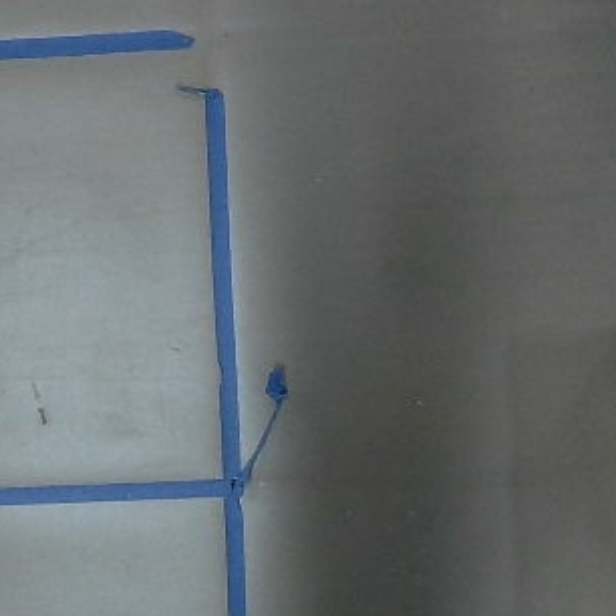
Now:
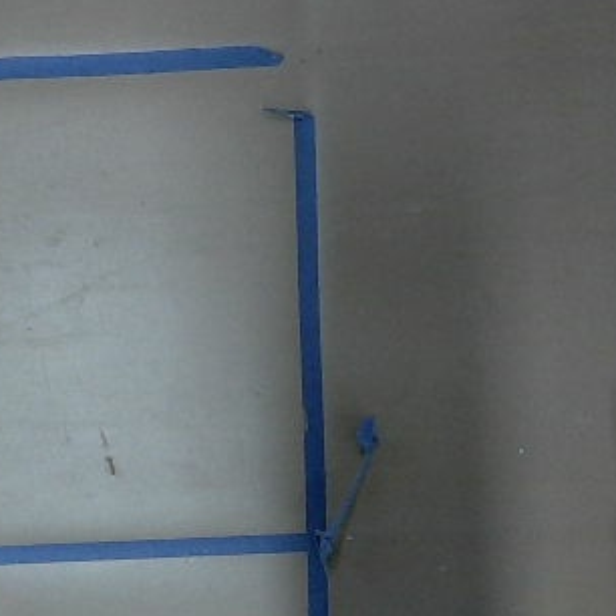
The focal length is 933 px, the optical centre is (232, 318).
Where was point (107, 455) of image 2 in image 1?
[39, 407]
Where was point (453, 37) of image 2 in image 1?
[349, 20]
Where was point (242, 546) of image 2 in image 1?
[164, 491]
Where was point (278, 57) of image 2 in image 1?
[189, 40]
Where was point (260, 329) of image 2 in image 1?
[177, 289]
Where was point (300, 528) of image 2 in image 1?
[217, 474]
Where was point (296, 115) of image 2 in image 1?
[207, 93]
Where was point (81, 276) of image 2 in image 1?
[13, 241]
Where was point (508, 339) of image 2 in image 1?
[405, 299]
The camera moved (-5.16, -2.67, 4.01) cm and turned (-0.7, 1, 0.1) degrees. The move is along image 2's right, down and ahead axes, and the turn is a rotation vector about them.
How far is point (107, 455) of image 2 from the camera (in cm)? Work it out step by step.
In image 1: (39, 407)
Lens distortion: small
With the camera's turn undone = (39, 407) rotated by (0.7, -1, -0.1) degrees = (22, 396)
Parallax in x = 22 - 107 = -85 px
Pixels from centre = 22 - 232 = -210 px
Depth = (focal length * move right - pixels from centre * move ahead) / parallax = (933 * (-5.16) - (-210) * 4.01) / (-85) = (-4814.28 - (-842.1)) / (-85) = -3972.18 / (-85) = 46.7 cm
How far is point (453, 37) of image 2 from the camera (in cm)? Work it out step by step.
In image 1: (349, 20)
Lens distortion: small
With the camera's turn undone = (349, 20) rotated by (0.7, -1, -0.1) degrees = (332, 8)
Parallax in x = 332 - 453 = -121 px
Pixels from centre = 332 - 232 = 100 px
Depth = (focal length * move right - pixels from centre * move ahead) / parallax = (933 * (-5.16) - 100 * 4.01) / (-121) = (-4814.28 - 401) / (-121) = -5215.28 / (-121) = 43.1 cm
